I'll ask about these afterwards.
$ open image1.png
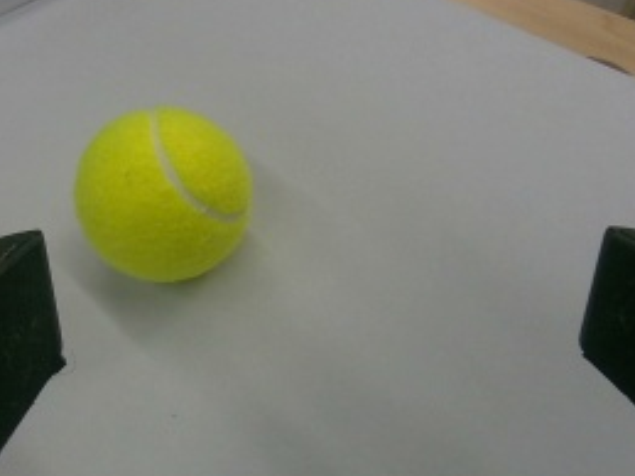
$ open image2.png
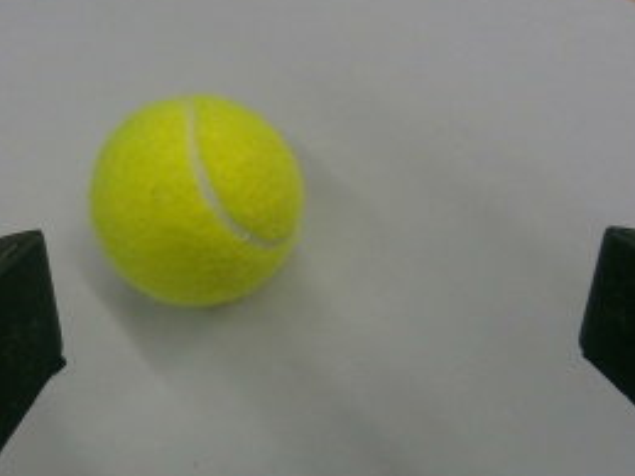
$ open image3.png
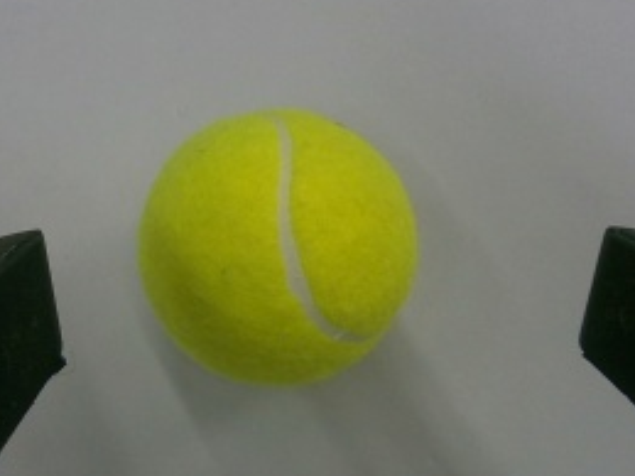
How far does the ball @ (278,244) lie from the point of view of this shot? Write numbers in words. ten centimetres
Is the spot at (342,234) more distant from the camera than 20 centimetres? no
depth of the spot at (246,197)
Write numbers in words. ten centimetres
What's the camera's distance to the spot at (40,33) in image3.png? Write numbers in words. twenty centimetres
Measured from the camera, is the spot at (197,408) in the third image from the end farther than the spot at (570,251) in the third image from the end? no
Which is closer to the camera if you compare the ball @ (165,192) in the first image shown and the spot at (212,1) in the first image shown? the ball @ (165,192) in the first image shown
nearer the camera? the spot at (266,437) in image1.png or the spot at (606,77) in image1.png the spot at (266,437) in image1.png
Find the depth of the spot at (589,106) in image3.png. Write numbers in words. nineteen centimetres
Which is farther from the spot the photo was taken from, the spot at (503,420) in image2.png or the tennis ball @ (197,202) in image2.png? the spot at (503,420) in image2.png
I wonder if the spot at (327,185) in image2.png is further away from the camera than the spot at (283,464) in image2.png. yes
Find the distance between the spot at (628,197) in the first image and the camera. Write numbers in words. twenty-six centimetres
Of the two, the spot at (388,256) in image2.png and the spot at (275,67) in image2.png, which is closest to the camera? the spot at (388,256) in image2.png
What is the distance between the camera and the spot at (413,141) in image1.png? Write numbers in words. twenty-eight centimetres
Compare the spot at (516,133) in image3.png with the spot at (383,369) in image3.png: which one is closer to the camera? the spot at (383,369) in image3.png
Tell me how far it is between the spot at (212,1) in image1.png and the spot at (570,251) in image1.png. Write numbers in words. twenty-seven centimetres
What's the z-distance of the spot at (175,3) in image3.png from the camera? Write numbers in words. twenty centimetres
